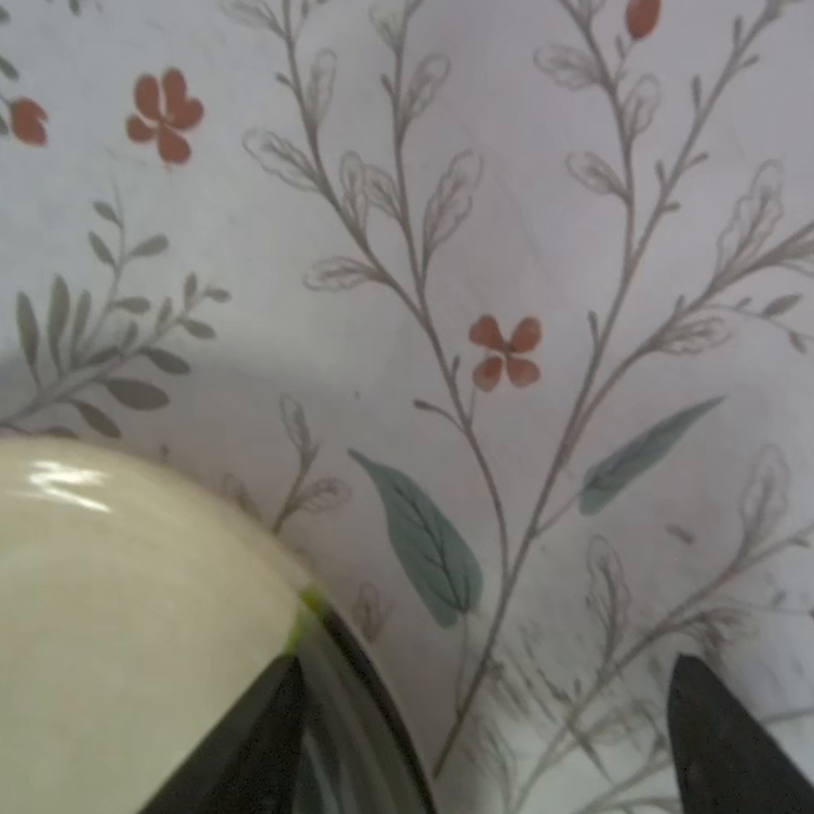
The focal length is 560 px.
If you want to line up with the cream dinner plate at <33, 611>, is it a left or a right move? Tell me briefly.
Answer:
The answer is left.
